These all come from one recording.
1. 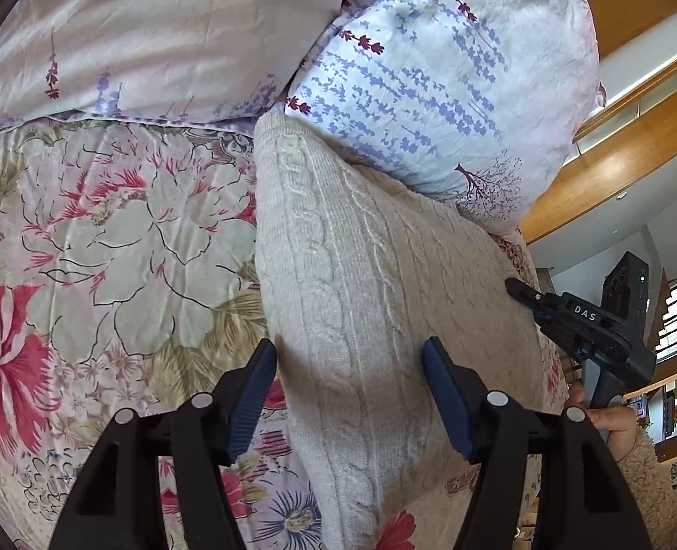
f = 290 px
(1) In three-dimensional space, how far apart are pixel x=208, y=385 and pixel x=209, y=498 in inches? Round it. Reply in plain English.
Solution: About 3 inches apart.
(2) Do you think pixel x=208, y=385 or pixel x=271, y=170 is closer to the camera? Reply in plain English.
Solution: Pixel x=208, y=385 is nearer.
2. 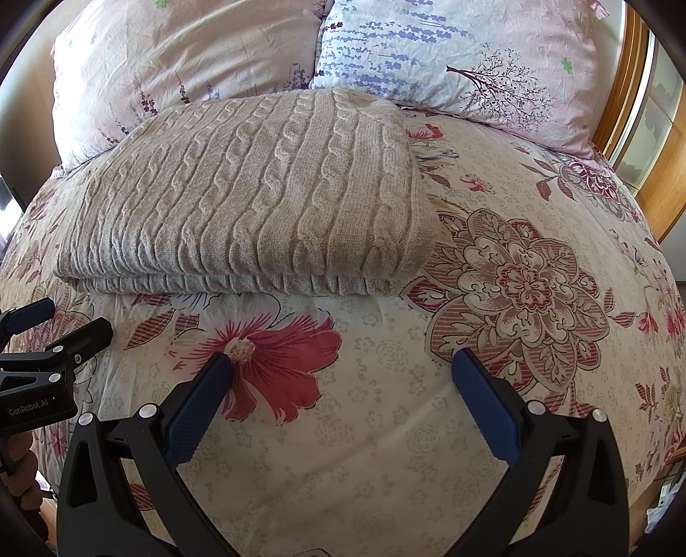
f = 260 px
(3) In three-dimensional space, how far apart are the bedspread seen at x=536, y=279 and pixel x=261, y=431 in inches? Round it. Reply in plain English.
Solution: My estimate is 7 inches.
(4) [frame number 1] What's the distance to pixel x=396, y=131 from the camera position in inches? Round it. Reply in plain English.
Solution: I'd estimate 8 inches.
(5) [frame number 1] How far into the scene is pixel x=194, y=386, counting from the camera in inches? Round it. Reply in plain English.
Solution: It's 5 inches away.
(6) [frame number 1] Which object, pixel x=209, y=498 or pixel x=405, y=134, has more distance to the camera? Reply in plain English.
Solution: Pixel x=405, y=134 is farther.
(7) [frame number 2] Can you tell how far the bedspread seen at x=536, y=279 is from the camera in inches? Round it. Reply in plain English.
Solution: About 6 inches from the camera.
